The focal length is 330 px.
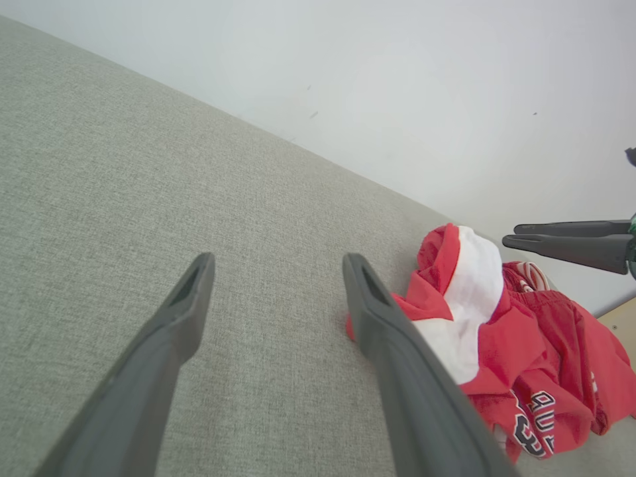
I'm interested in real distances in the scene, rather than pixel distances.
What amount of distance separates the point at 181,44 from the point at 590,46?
685mm

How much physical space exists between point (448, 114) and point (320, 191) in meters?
0.403

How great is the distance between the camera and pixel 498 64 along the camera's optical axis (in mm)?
567

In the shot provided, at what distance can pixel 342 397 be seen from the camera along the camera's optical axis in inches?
7.57

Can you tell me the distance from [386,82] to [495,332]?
459 mm

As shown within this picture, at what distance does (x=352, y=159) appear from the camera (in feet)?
2.120

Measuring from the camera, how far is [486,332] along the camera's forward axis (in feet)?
0.772

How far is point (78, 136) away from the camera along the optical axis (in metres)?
0.201

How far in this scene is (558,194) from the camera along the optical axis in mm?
794

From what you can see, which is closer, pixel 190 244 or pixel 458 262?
pixel 190 244

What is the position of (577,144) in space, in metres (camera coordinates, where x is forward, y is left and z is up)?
(0.706, -0.528, 0.192)

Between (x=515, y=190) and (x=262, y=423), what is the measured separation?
78.9cm

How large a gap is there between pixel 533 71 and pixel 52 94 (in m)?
0.711

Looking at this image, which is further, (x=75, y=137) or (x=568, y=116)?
(x=568, y=116)

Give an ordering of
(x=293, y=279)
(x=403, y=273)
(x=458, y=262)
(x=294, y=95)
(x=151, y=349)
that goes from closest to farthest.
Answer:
(x=151, y=349) → (x=293, y=279) → (x=458, y=262) → (x=403, y=273) → (x=294, y=95)

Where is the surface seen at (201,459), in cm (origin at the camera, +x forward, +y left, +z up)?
(13.5, 5.1, -9.7)

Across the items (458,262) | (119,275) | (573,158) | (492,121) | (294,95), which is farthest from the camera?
(573,158)

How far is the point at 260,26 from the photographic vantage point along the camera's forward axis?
1.514ft

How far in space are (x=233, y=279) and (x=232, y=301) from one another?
0.015 metres

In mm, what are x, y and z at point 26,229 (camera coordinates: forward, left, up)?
(143, 150, 4)

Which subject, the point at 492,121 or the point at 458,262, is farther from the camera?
the point at 492,121

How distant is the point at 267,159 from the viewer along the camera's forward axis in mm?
327

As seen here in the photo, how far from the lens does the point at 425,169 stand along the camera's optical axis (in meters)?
0.690
